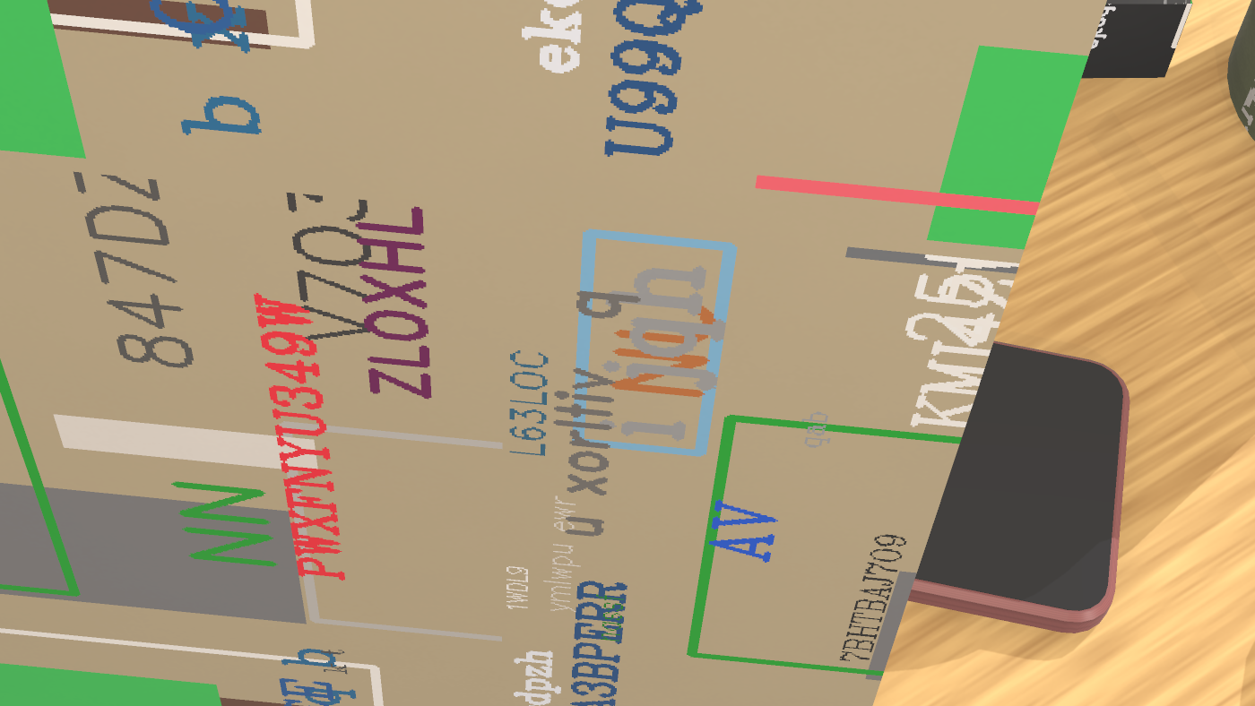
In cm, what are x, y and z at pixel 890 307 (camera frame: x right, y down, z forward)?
(3.0, -0.5, 23.1)

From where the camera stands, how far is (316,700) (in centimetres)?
32.5

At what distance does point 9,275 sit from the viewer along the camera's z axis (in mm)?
240

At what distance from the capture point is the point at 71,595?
30.3cm

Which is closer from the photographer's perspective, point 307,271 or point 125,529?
point 307,271

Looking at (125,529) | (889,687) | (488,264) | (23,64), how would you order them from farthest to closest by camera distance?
(889,687) > (125,529) > (488,264) > (23,64)

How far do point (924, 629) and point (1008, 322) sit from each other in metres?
0.089

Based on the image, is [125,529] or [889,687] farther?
[889,687]

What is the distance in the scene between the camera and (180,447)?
0.268 m

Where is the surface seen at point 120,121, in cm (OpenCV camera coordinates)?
(-5.3, -2.4, 21.6)

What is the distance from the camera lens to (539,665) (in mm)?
309

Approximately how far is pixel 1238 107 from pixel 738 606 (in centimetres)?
30.0

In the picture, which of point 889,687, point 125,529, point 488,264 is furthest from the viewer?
point 889,687

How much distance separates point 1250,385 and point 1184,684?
0.085 metres

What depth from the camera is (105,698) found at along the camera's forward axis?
331mm

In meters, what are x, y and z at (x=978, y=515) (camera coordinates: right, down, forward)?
(0.078, 0.036, 0.456)

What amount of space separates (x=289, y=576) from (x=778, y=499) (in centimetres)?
7.4

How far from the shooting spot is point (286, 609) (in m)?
0.301

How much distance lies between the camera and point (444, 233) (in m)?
0.227

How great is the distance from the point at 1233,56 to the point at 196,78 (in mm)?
390

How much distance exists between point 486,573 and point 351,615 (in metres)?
0.026

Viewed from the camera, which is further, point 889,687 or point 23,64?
point 889,687

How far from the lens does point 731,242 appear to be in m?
0.224
